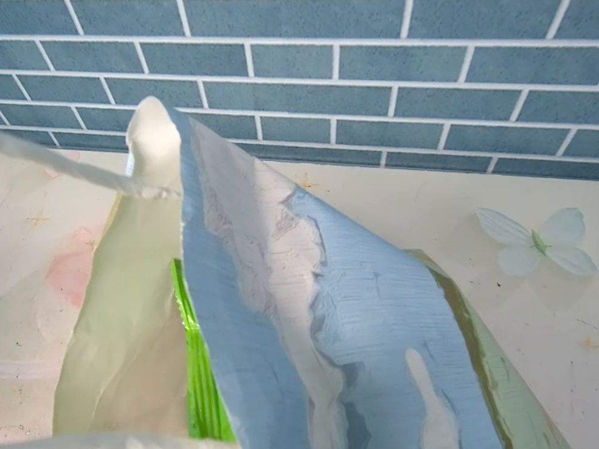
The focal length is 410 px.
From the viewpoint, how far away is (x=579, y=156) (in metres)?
0.48

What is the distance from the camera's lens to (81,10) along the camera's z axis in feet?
1.42

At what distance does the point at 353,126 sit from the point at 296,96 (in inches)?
2.83

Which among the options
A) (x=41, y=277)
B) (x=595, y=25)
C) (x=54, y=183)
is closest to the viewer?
(x=595, y=25)

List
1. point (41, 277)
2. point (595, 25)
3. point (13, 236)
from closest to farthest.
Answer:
1. point (595, 25)
2. point (41, 277)
3. point (13, 236)

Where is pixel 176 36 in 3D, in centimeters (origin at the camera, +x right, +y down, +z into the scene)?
(-12.8, -17.6, 43.9)

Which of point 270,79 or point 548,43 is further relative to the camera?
point 270,79

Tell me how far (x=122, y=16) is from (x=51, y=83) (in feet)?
0.48

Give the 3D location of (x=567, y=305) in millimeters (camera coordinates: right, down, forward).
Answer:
(244, 72, 393)

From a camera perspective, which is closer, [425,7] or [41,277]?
[425,7]

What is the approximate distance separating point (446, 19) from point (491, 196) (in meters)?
0.17

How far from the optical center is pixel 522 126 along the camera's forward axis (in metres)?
0.47

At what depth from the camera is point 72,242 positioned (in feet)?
1.47

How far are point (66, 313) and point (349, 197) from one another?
0.32 metres

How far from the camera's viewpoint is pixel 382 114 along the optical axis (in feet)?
1.55

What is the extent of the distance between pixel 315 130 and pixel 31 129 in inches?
15.72

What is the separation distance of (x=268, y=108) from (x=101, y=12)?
0.19 meters

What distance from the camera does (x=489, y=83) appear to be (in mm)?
435

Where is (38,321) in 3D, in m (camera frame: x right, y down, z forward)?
(-0.268, 0.093, 0.390)

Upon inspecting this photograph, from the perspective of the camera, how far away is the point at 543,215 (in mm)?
452

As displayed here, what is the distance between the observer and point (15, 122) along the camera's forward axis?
56.2cm

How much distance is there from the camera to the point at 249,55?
44.2 centimetres

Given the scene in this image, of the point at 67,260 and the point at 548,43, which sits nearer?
the point at 548,43
